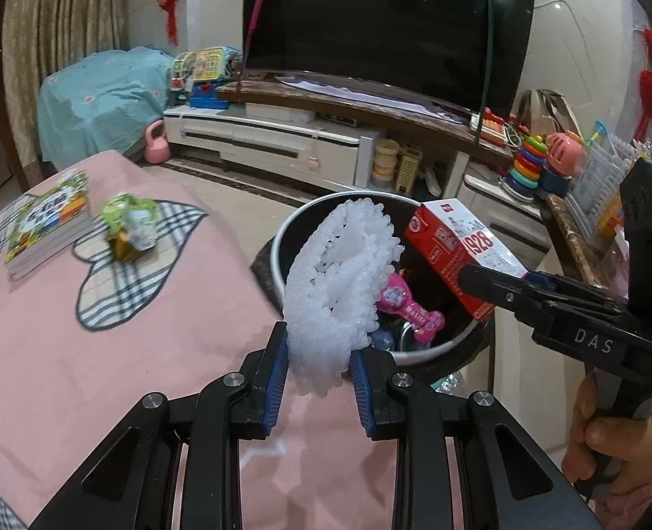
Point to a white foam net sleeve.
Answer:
(340, 288)

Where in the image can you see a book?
[49,221]

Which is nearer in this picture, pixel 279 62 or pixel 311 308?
pixel 311 308

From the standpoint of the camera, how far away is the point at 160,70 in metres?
1.06

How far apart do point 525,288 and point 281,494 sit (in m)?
0.18

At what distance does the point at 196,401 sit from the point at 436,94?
1.15m

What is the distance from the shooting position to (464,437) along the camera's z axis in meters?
0.06

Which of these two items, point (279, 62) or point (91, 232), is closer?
point (91, 232)

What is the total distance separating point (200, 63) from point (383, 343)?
154.7cm

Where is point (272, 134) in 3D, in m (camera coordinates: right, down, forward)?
(-0.221, -0.545, 1.041)

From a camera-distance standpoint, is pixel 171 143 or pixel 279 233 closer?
pixel 279 233

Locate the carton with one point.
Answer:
[459, 252]

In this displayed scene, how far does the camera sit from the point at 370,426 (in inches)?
2.71

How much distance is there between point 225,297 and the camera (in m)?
0.22

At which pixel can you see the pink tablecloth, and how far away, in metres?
(106, 345), 0.173 metres

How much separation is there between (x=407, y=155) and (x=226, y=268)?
3.010 feet

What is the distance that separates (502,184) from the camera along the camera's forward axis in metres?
0.82

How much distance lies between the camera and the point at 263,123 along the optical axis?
3.377 ft

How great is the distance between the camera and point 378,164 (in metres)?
1.01

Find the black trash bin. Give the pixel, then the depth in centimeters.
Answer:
(284, 233), 25.2 centimeters

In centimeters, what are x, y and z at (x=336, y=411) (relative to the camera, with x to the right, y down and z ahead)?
(0.7, 9.9, 16.7)

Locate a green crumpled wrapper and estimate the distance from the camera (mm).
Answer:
[129,225], 233 mm

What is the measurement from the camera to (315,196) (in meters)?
1.19
